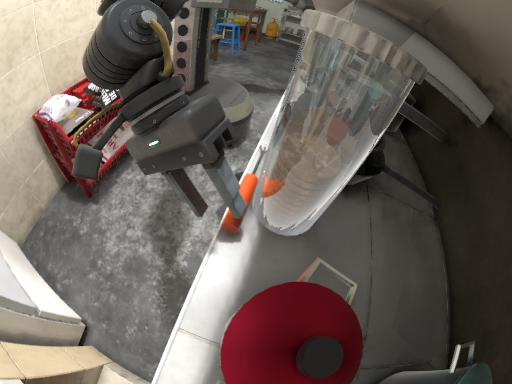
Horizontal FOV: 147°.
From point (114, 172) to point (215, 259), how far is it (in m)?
0.962

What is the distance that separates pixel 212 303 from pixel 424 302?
1.188 feet

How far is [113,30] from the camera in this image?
84mm

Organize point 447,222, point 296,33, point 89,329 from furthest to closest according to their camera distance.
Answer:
point 296,33
point 89,329
point 447,222

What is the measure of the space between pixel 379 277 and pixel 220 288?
24.0cm

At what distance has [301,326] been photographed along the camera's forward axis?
0.118 meters

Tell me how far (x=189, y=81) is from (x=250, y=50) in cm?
258.3

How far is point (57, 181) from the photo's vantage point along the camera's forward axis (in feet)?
2.270

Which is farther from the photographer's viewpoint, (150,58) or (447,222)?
(447,222)

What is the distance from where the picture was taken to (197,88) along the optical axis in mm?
1011

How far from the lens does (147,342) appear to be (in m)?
0.483

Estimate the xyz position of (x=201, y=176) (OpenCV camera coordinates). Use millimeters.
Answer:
(-271, -77, 968)

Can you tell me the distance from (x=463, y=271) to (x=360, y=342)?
364 millimetres

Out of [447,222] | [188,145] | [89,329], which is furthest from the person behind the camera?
[89,329]

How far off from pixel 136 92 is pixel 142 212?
2.579 ft

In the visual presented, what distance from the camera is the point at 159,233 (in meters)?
0.747

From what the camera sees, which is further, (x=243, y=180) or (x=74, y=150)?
(x=74, y=150)

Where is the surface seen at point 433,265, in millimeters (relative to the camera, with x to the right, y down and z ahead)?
(372, 154, 282)

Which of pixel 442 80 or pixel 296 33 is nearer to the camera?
pixel 442 80

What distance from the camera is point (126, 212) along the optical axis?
2.502 ft

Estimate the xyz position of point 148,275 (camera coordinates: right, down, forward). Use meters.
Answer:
(-0.405, 0.315, 0.634)

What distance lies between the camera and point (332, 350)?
8.8 cm

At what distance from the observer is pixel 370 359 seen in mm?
172
